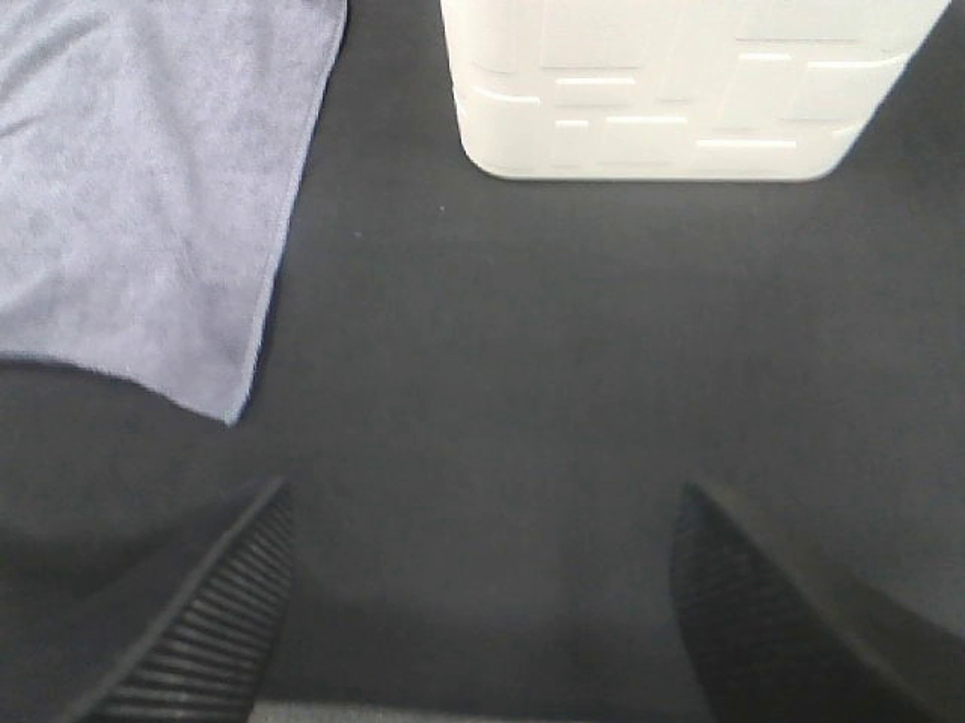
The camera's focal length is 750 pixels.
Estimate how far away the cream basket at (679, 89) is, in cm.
36.2
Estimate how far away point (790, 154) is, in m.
0.399
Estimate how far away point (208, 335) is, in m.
0.376
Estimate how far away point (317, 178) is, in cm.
42.8
